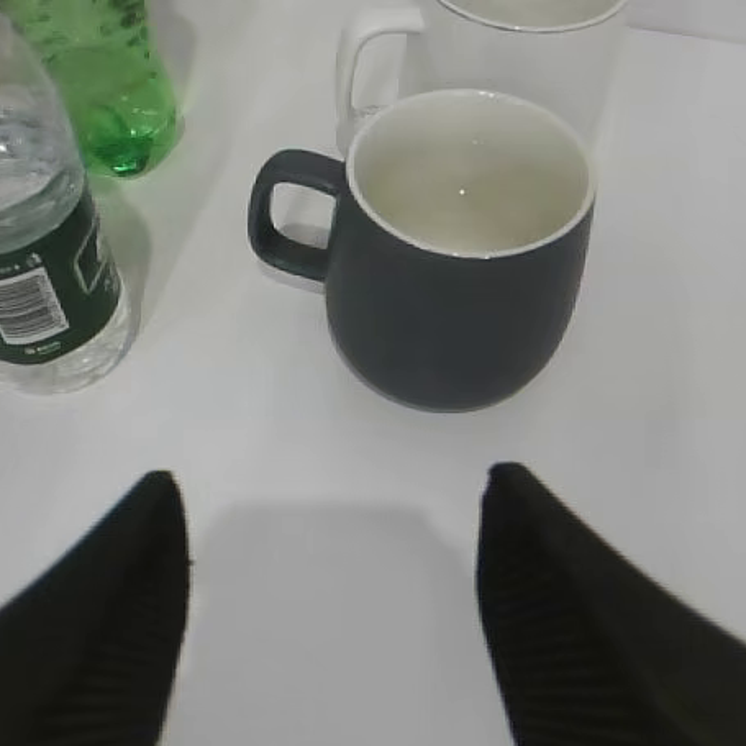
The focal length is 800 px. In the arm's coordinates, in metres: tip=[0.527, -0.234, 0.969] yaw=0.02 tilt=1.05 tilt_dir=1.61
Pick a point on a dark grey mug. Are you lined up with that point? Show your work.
Dark grey mug: at (451, 261)
Spot straight below the gripper: (349, 724)
Offset right in the picture ≈ 0.032 m
Offset up in the picture ≈ 0.101 m
Picture right, in the arm's axes = (cos(yaw), sin(yaw)) = (cos(0.02), sin(0.02)) = (1.000, 0.020)
Picture up, in the arm's axes = (-sin(yaw), cos(yaw)) = (-0.020, 1.000)
Move = offset right * picture right + offset up * picture up = 0.032 * (1.000, 0.020) + 0.101 * (-0.020, 1.000) = (0.030, 0.102) m
Target = tip + move = (0.527, -0.234) + (0.030, 0.102) = (0.557, -0.132) m
Length of the move = sqrt(0.030^2 + 0.102^2) = 0.106 m
Lined up (within 0.02 m)? 0.106 >= 0.02, so no
